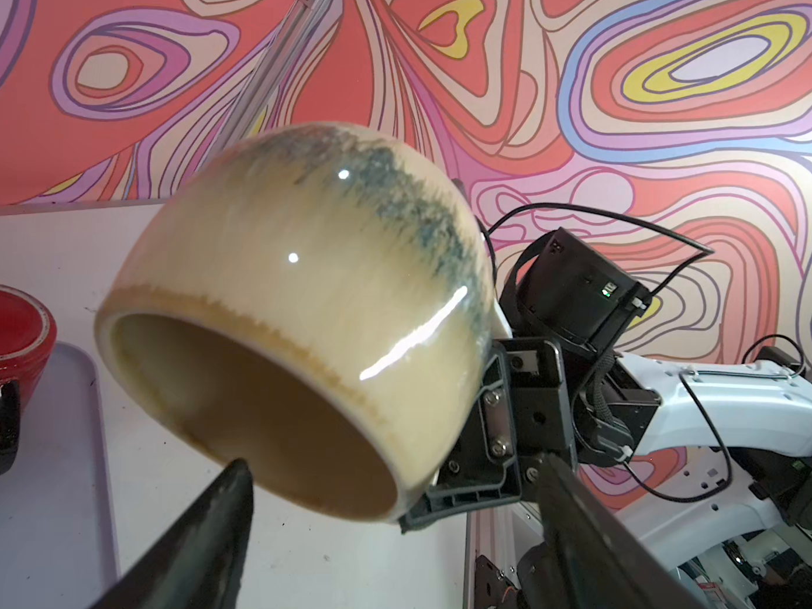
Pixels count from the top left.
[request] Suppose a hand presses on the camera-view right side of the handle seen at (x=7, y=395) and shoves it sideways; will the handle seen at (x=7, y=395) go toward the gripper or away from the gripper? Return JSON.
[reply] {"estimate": "away from the gripper"}
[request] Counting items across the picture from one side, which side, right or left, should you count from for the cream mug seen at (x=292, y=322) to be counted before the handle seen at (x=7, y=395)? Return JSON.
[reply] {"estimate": "right"}
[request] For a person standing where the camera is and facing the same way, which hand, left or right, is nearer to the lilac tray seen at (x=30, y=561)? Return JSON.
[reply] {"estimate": "left"}
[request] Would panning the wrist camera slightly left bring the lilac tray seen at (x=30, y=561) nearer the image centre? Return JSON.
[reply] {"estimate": "yes"}
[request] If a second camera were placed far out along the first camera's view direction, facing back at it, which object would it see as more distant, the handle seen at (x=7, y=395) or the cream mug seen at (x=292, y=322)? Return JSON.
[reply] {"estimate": "the cream mug"}
